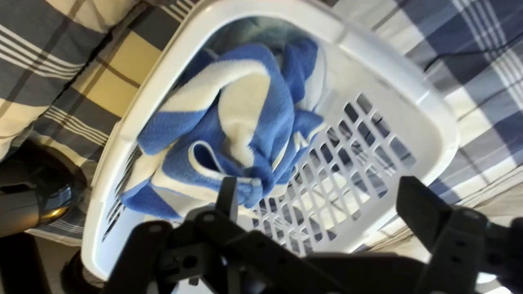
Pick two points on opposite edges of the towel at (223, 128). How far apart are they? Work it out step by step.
True size ≈ 25.2 cm
Edge pixels: (140, 132), (324, 124)
Apparent size = sqrt((324 - 140)^2 + (132 - 124)^2) = 184 px
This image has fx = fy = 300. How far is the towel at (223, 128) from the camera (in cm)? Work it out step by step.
Depth = focal length * true size / apparent size = 300 * 25.2 / 184 = 41.1 cm
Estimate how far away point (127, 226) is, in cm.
59.1
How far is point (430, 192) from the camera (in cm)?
13.7
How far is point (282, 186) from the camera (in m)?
0.547
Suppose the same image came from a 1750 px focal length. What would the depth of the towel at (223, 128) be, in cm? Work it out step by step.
Depth = focal length * true size / apparent size = 1750 * 25.2 / 184 = 239.7 cm
